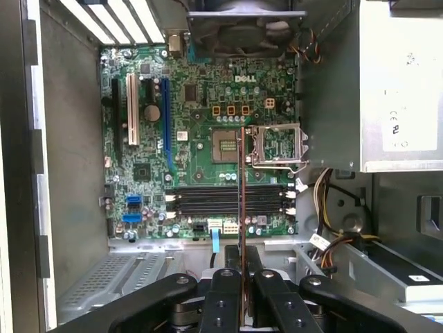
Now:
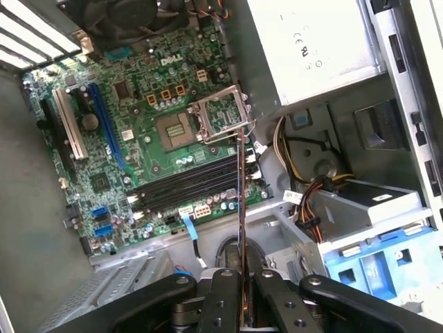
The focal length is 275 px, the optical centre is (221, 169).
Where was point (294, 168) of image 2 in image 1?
[325, 214]
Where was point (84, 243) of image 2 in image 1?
[109, 224]
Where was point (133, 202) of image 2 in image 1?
[170, 201]
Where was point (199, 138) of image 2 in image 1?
[248, 159]
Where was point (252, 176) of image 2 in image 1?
[287, 211]
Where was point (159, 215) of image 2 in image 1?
[189, 220]
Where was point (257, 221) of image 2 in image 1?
[276, 252]
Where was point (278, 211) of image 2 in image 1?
[300, 249]
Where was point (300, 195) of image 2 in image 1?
[327, 242]
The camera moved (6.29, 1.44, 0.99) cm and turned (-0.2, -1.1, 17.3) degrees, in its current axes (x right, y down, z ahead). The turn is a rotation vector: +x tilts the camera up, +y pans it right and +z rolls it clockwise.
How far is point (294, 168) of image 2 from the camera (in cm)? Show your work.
In image 1: (325, 214)
Lens distortion: small
With the camera's turn undone = (325, 214) rotated by (0.2, 1.1, -17.3) degrees = (340, 179)
Parallax in x = 340 - 294 = 46 px
Pixels from centre = 340 - 221 = 119 px
Depth = (focal length · move right - pixels from centre · move ahead) / parallax = (275 · 6.29 - 119 · 0.99) / 46 = (1729.75 - 117.81) / 46 = 1611.94 / 46 = 35.0 cm
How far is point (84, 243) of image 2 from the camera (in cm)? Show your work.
In image 1: (109, 224)
Lens distortion: small
With the camera's turn undone = (109, 224) rotated by (0.2, 1.1, -17.3) degrees = (136, 252)
Parallax in x = 136 - 84 = 52 px
Pixels from centre = 136 - 221 = -85 px
Depth = (focal length · move right - pixels from centre · move ahead) / parallax = (275 · 6.29 - (-85) · 0.99) / 52 = (1729.75 - (-84.15)) / 52 = 1813.9 / 52 = 34.9 cm
